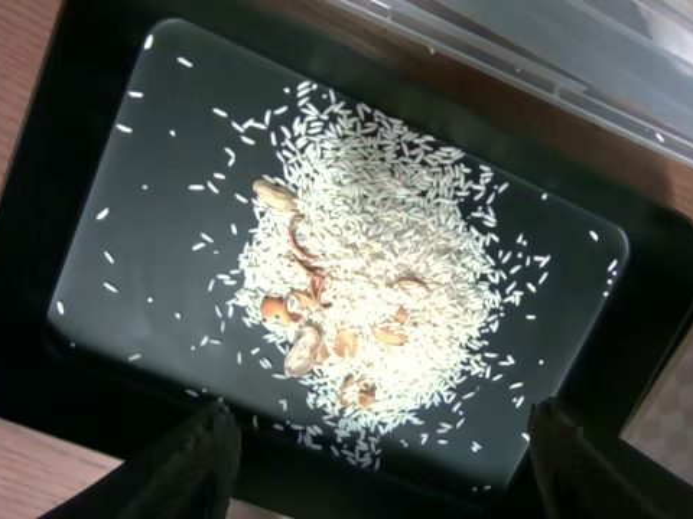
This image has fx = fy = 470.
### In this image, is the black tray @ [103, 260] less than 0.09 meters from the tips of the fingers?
no

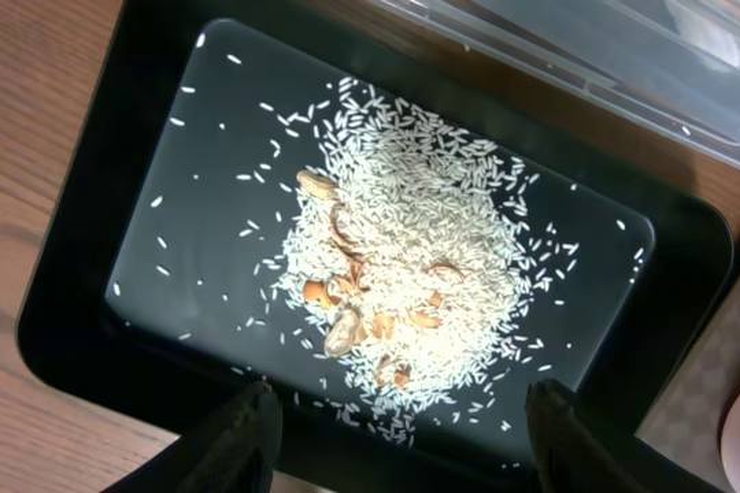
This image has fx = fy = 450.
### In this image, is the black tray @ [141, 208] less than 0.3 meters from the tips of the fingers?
yes

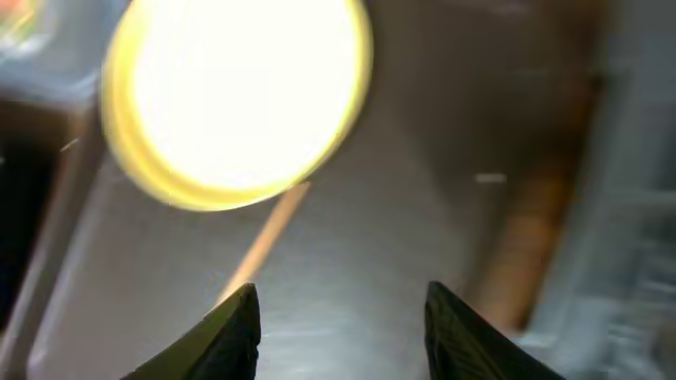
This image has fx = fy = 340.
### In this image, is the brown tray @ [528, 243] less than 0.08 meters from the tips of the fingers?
no

